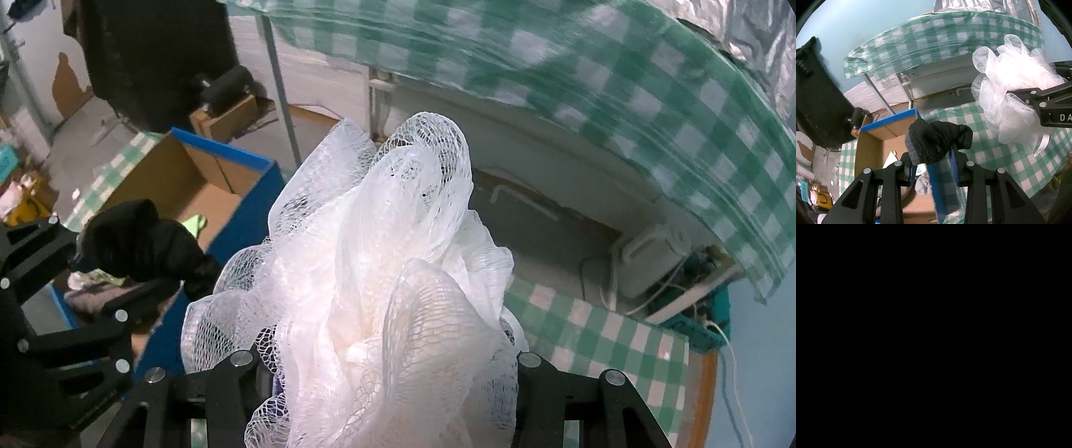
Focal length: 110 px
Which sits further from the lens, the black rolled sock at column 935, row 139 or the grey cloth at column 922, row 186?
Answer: the grey cloth
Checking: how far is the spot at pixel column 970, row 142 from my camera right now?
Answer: 11.6 cm
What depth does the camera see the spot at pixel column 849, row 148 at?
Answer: 39.2 cm
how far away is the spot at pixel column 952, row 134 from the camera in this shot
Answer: 10.7 cm
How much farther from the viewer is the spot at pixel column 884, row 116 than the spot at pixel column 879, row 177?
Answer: 95.0 cm
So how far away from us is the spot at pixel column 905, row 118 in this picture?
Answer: 30.4 cm
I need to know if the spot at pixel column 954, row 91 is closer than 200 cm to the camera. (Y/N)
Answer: Y
